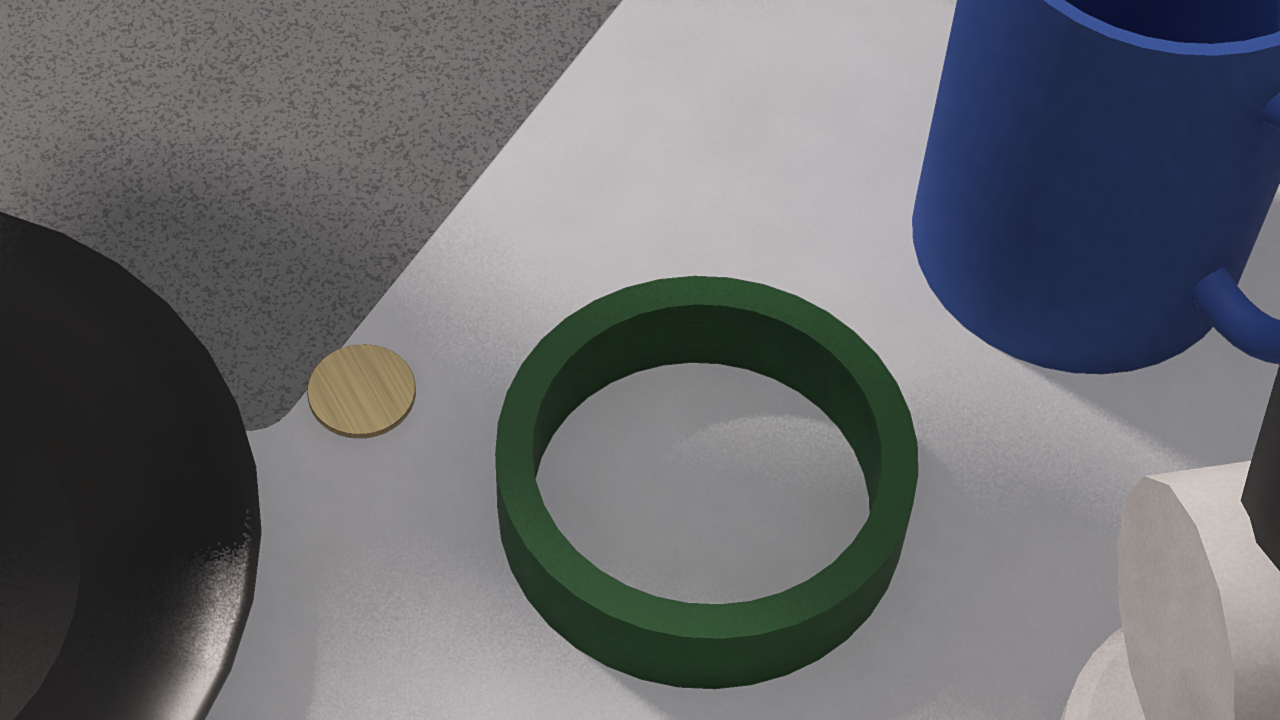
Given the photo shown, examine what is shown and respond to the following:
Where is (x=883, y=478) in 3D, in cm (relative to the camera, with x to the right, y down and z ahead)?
(5.3, 2.6, 51.5)

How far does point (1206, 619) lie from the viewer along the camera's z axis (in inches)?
15.63

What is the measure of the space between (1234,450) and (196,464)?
0.236m

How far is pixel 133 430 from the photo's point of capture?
52.9 cm

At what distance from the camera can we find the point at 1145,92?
0.476 metres

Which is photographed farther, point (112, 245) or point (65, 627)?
point (112, 245)

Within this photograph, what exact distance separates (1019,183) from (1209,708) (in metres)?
0.150

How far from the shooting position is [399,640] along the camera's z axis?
516mm

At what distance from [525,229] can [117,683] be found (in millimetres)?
152

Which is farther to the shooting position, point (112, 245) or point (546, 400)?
point (112, 245)

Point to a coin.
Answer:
(361,391)

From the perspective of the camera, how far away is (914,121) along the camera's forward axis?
0.600 metres

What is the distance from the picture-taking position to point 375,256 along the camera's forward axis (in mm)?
572

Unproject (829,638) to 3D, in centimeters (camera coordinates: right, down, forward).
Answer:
(4.1, 6.0, 51.1)

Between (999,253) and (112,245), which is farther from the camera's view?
(112,245)

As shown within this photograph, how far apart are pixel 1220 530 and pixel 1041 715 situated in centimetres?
12.6

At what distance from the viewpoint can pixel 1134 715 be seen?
47.3cm

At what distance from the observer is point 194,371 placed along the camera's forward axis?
53.0cm
